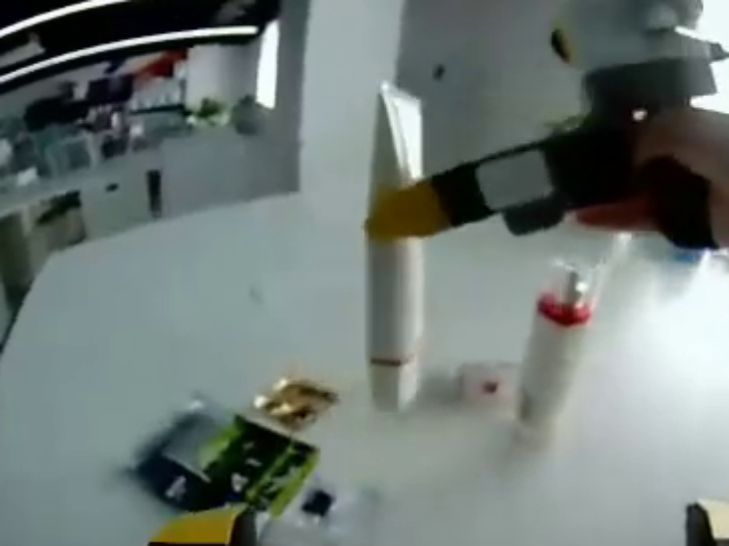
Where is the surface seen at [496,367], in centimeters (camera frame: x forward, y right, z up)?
(38.1, 12.5, -9.0)

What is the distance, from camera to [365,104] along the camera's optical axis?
2.829m

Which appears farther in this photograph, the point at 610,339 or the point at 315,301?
the point at 315,301

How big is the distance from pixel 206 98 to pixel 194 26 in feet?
3.288

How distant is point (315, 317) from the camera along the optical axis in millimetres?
538

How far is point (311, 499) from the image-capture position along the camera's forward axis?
284mm

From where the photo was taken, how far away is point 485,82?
2796 mm

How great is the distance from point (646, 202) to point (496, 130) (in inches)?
115.70

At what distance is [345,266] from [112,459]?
465mm

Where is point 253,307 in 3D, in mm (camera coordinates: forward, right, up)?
(565, -152, -44)

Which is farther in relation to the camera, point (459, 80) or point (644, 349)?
point (459, 80)

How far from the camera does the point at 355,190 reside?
46.55 inches

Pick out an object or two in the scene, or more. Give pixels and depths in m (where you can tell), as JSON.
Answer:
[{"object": "white table", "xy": [138, 299], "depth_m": 0.602}, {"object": "clear box", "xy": [327, 535]}, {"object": "red cap", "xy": [564, 309], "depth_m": 0.285}, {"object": "gold packet", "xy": [293, 401], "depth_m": 0.392}]

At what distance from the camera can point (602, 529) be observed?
0.233 metres

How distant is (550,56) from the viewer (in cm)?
233.1

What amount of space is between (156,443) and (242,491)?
10.8 centimetres

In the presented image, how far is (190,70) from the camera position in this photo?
4.314 meters

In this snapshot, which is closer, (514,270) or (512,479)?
(512,479)
